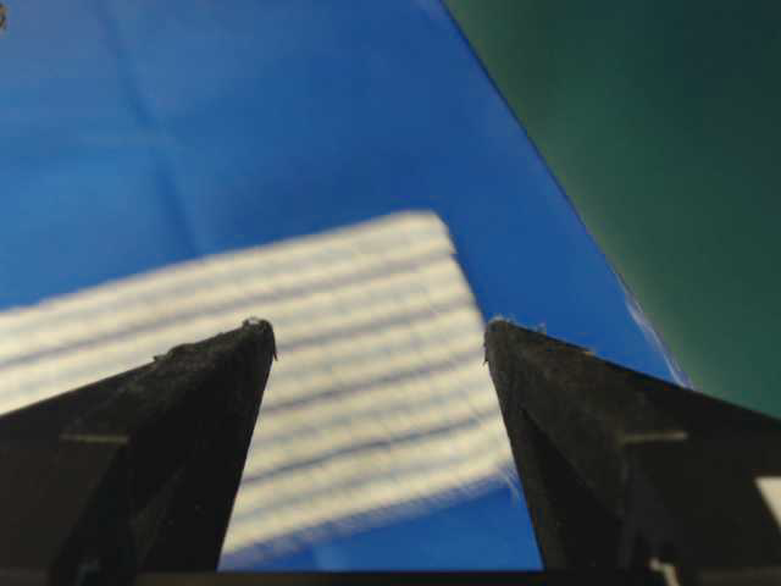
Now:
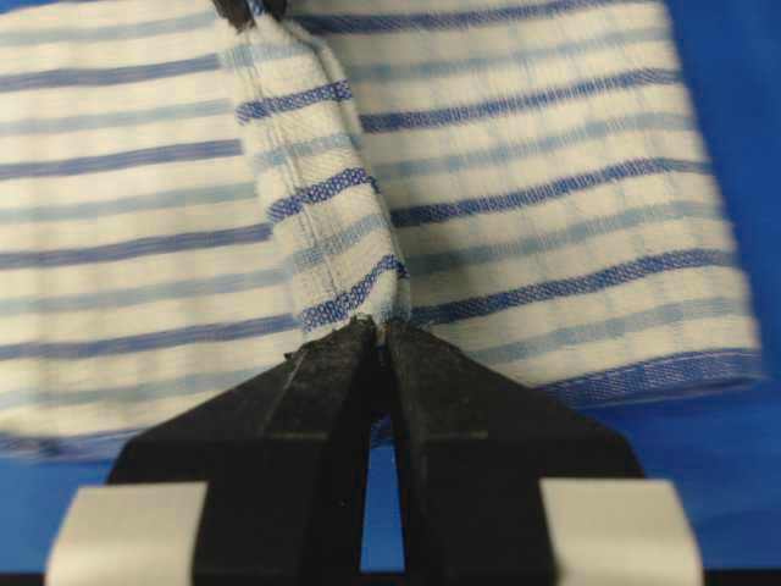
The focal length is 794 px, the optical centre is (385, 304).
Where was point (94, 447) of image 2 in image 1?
out of view
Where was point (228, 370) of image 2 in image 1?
out of view
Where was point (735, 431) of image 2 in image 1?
out of view
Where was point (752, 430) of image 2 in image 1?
out of view
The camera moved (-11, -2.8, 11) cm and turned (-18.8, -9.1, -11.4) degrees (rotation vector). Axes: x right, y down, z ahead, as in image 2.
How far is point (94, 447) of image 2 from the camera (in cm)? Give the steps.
Match in image 1: out of view, so can't triangulate
Depth ≈ 19.7 cm
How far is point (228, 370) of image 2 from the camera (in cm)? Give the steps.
Match in image 1: out of view, so can't triangulate
Depth ≈ 19.7 cm
